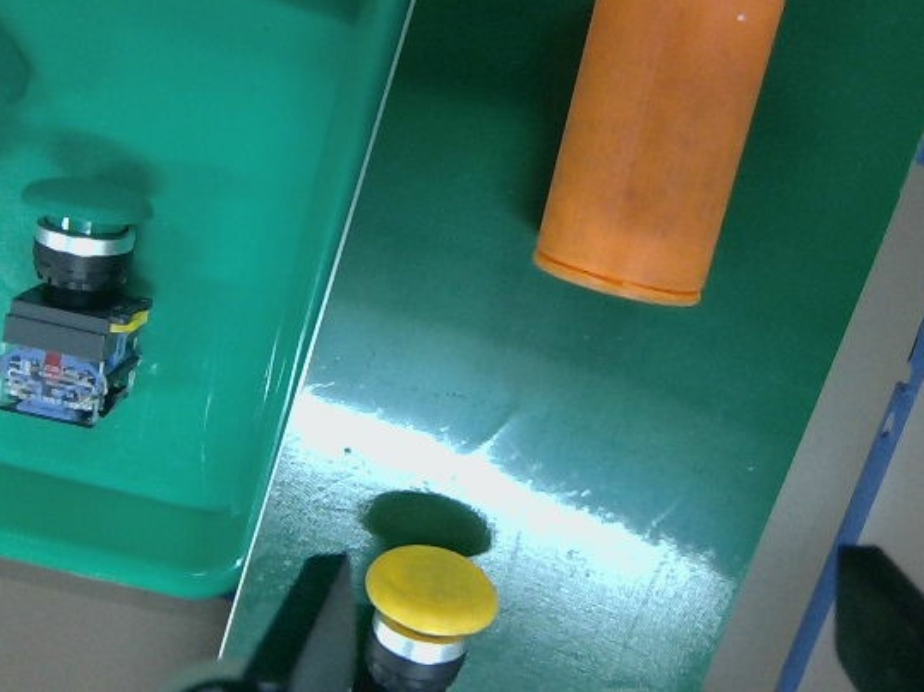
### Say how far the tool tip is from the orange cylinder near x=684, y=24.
4.7 in

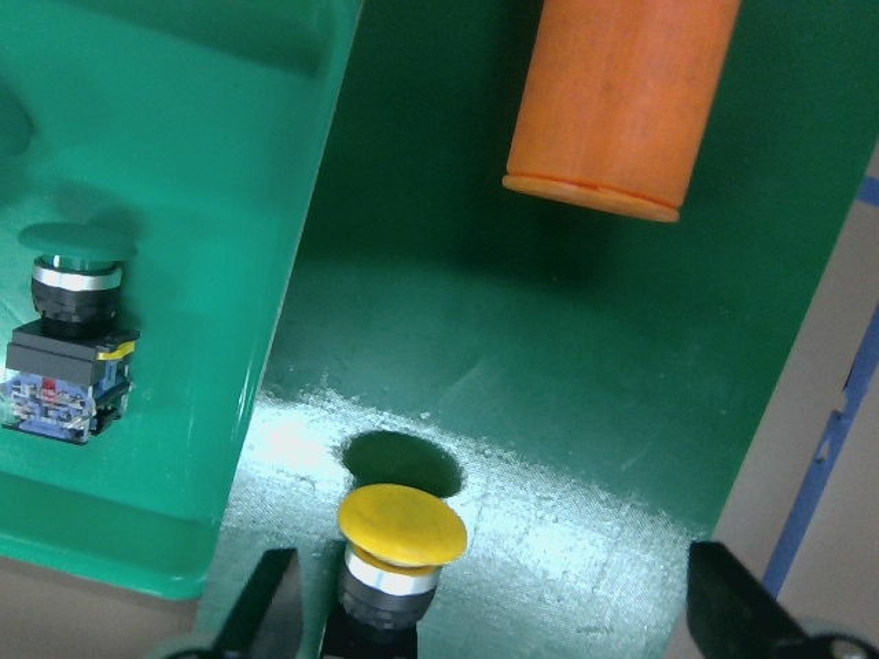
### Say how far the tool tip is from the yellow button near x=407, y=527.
1.2 in

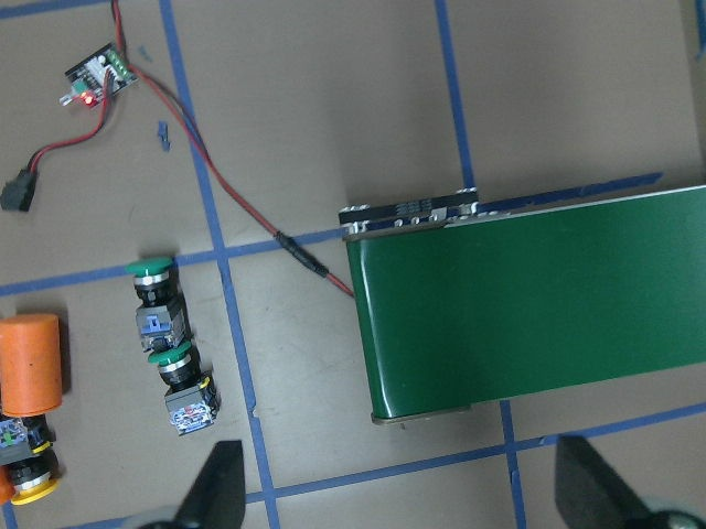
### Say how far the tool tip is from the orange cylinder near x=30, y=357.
15.2 in

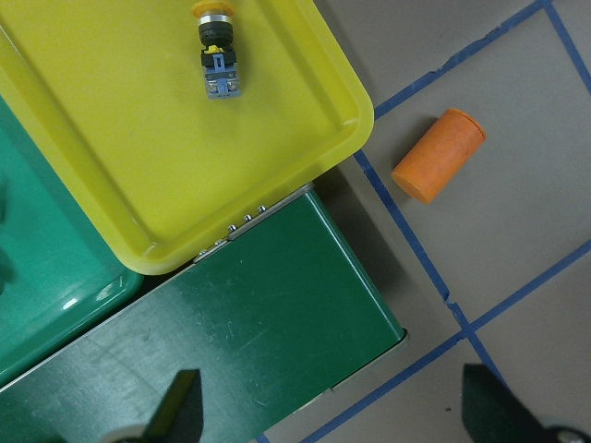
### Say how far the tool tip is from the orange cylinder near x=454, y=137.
11.4 in

